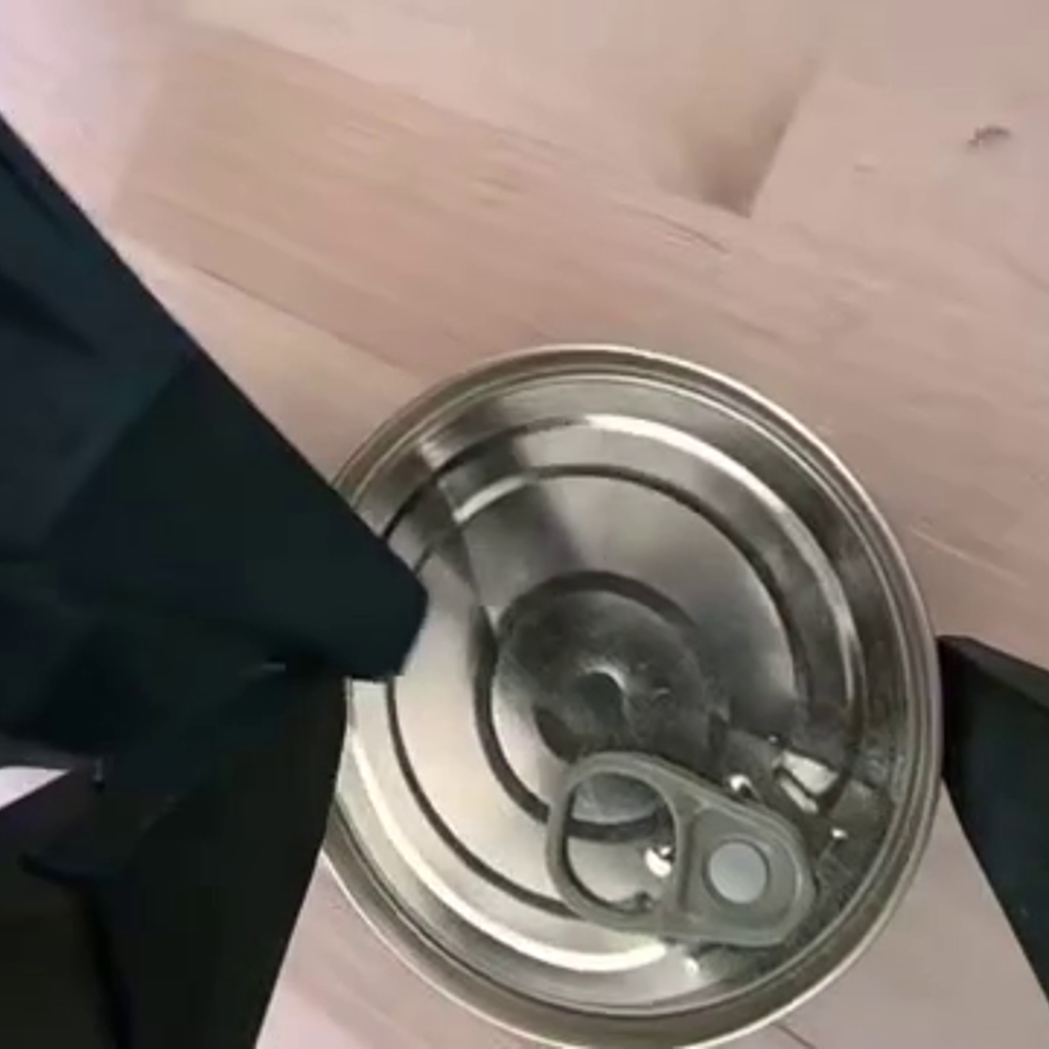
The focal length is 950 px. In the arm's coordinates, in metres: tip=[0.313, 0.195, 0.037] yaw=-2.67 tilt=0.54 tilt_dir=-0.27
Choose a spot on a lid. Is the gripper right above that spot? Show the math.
Lid: at (630, 700)
Spot straight below the gripper: (677, 666)
Offset right in the image ~ -0.006 m
Offset up in the image ~ -0.005 m
Image right, in the arm's axes = (cos(yaw), sin(yaw)) = (cos(-2.67), sin(-2.67)) = (-0.891, -0.454)
Image up, in the arm's axes = (-sin(yaw), cos(yaw)) = (0.454, -0.891)
Move = offset right * image right + offset up * image up = -0.006 * (-0.891, -0.454) + (-0.005) * (0.454, -0.891) = (0.003, 0.007) m
Goal = tip + move = (0.313, 0.195) + (0.003, 0.007) = (0.316, 0.202) m
Distance to move = sqrt(0.003**2 + 0.007**2) = 0.008 m
Lined up (within 0.02 m)? 0.008 < 0.02, so yes
